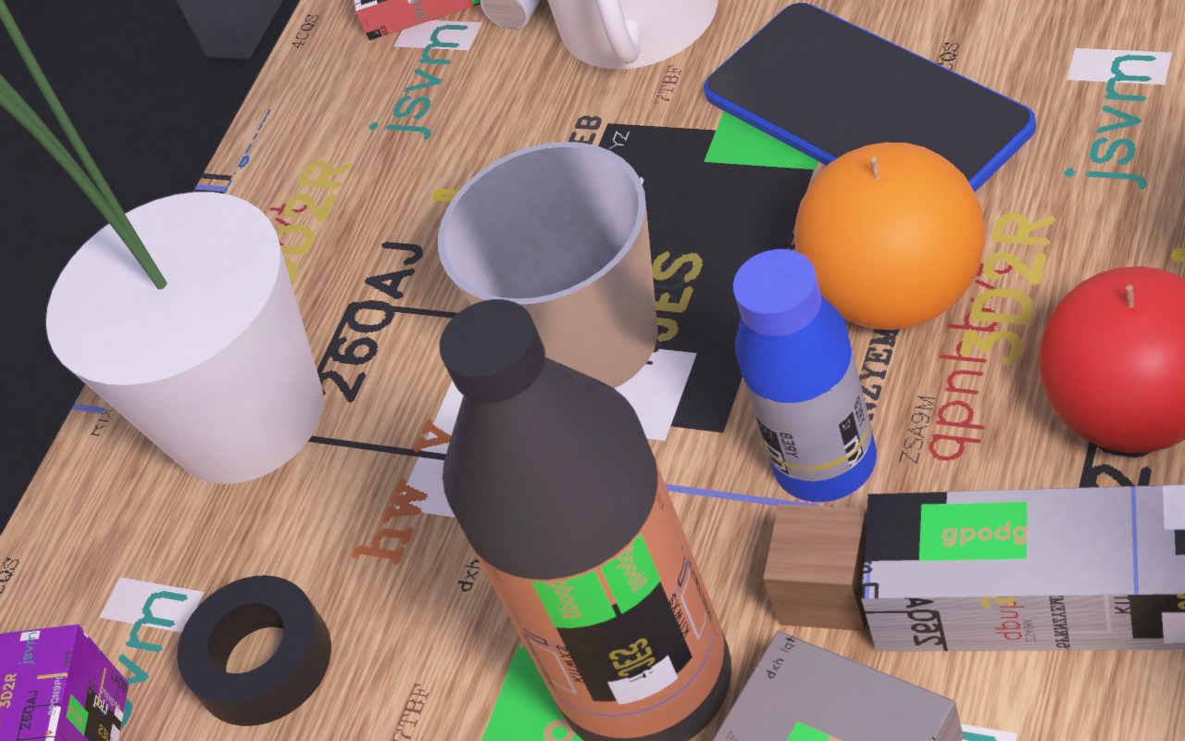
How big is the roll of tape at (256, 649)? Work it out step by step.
Real span ≈ 5.7 cm
Edges: (194, 694), (314, 608)
Span in pixels = √((314 - 194)² + (694 - 608)²) = 148 px
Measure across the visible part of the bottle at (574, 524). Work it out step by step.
Real span ≈ 6.6 cm
Edges: (480, 562), (665, 488)
Span in pixels = √((665 - 480)² + (562 - 488)²) = 199 px
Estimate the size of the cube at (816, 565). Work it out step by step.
Real span ≈ 4.5 cm
Edges: (813, 626), (820, 507)
Span in pixels = √((820 - 813)² + (626 - 507)²) = 119 px
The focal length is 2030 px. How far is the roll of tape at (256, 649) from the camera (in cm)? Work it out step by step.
Distance = focal length · real span / span in pixels = 2030 · 5.7 / 148 = 78.2 cm
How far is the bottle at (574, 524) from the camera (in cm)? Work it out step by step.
Distance = focal length · real span / span in pixels = 2030 · 6.6 / 199 = 67.3 cm
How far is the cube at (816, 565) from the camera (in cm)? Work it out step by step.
Distance = focal length · real span / span in pixels = 2030 · 4.5 / 119 = 76.8 cm
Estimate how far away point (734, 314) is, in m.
0.869
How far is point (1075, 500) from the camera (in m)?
0.724
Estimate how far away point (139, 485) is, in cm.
89.5
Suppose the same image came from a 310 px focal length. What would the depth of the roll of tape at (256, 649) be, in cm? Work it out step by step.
Distance = focal length · real span / span in pixels = 310 · 5.7 / 148 = 11.9 cm
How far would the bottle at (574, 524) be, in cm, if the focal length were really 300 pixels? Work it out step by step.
Distance = focal length · real span / span in pixels = 300 · 6.6 / 199 = 9.9 cm
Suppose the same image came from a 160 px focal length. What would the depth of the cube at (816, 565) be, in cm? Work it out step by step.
Distance = focal length · real span / span in pixels = 160 · 4.5 / 119 = 6.1 cm
